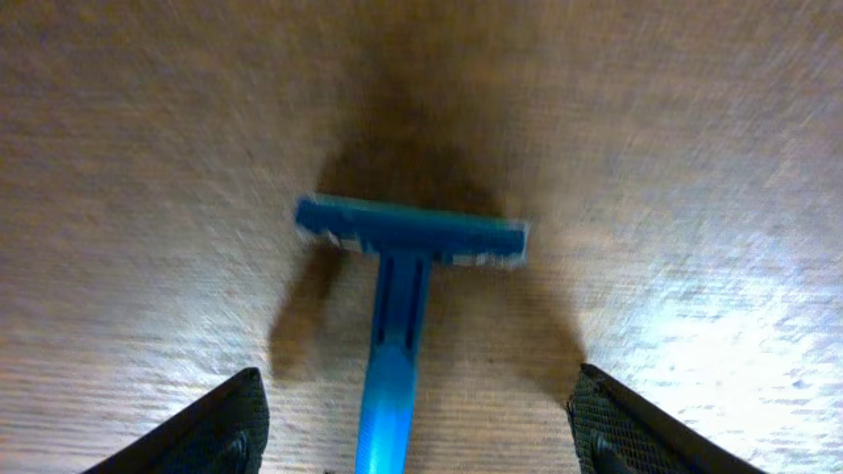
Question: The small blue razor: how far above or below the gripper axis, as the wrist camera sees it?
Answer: 3.9cm up.

